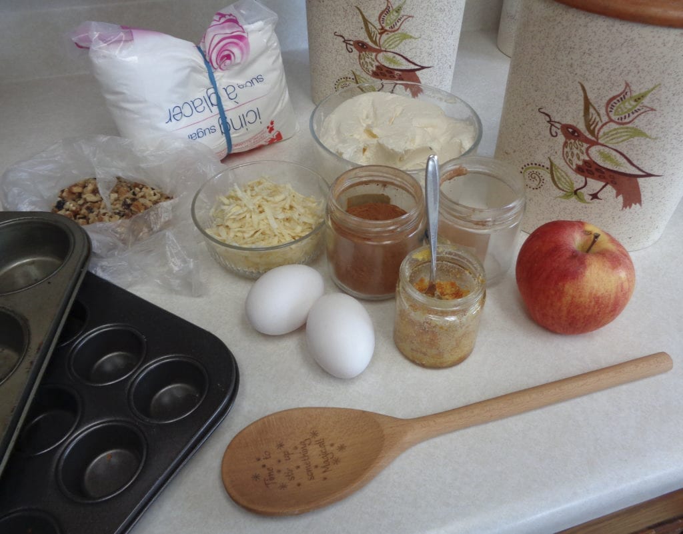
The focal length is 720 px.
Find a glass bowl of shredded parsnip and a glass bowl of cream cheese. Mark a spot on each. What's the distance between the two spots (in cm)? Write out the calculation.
Glass bowl of shredded parsnip: at (261, 215), depth ≈ 54.8 cm
Glass bowl of cream cheese: at (391, 127), depth ≈ 58.0 cm
Offset in the image plane ≈ 12.6 cm
Depth offset = 58.0 - 54.8 = 3.2 cm
Total distance = sqrt(offset in the image plane^2 + depth offset^2) = sqrt(12.6^2 + 3.2^2) = 13.0 cm
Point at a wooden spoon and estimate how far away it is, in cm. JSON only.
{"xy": [371, 441], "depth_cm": 44.1}
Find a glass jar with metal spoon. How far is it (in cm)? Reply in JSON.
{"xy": [438, 296], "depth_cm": 47.7}
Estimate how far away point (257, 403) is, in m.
0.47
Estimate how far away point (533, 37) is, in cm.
47.7
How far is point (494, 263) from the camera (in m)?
0.54
